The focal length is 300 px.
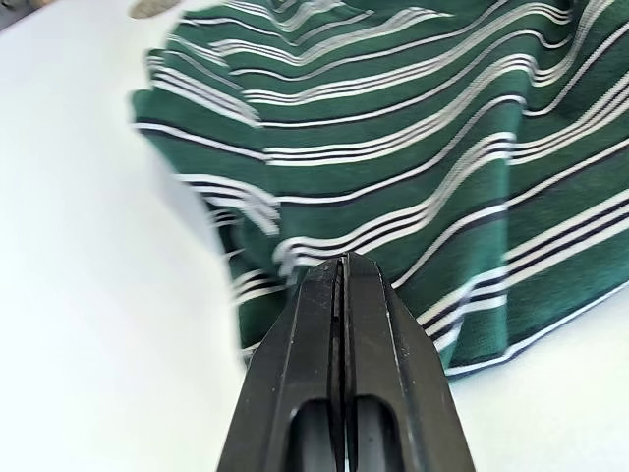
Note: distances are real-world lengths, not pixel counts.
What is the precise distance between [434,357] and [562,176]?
0.092 m

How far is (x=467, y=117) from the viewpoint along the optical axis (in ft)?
0.422

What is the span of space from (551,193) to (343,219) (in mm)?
73

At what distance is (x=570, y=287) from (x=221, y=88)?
17.7 cm

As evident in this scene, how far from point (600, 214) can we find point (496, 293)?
0.155ft

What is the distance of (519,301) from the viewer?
0.089m

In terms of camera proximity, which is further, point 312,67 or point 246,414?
point 312,67

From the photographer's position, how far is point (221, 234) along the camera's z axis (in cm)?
13.0

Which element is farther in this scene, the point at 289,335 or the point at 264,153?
the point at 264,153

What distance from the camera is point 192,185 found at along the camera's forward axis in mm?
131

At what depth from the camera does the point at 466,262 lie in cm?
9.2

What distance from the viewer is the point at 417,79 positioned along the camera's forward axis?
161 millimetres

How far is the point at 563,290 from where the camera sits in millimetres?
88

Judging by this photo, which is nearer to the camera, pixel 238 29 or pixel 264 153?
pixel 264 153

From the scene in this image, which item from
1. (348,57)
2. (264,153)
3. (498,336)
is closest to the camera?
(498,336)

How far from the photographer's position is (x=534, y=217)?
0.101 meters

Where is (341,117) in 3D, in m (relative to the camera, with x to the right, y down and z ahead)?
(0.009, -0.067, 0.147)

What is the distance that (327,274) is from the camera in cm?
7.8

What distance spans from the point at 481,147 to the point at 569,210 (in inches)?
1.44

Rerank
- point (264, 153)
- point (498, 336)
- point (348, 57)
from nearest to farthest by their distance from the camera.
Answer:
point (498, 336) → point (264, 153) → point (348, 57)

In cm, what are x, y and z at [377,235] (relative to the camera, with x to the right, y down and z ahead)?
(2.0, -0.6, 10.9)

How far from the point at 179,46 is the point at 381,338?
200 millimetres

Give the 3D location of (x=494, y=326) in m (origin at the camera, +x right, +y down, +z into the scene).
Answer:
(0.048, 0.021, 0.084)
